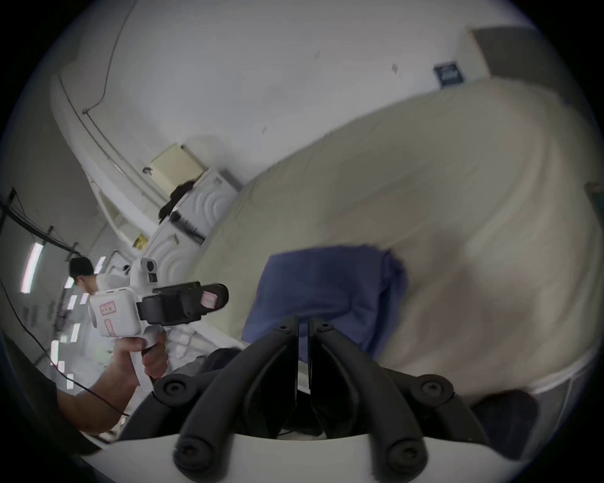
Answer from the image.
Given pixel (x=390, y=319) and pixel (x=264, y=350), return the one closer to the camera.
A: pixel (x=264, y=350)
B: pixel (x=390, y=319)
A
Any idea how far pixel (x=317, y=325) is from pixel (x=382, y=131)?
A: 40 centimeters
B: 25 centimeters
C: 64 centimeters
C
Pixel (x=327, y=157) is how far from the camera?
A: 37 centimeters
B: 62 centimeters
B
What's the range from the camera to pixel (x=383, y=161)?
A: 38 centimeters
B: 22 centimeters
A
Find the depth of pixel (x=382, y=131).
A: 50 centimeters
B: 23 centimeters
A
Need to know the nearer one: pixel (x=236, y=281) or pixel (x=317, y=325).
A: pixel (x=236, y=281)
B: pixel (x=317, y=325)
B
